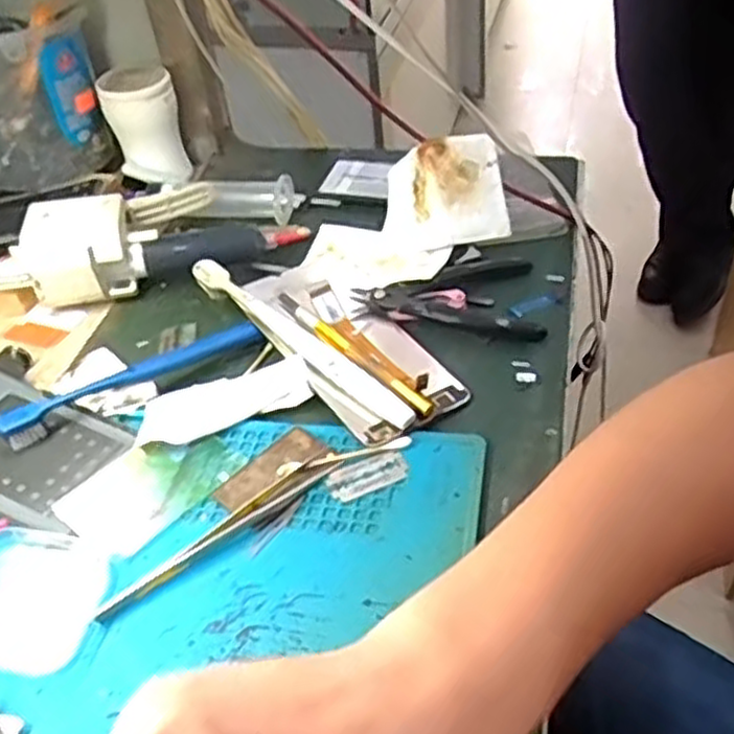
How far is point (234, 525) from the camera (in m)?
0.40
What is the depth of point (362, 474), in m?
0.41
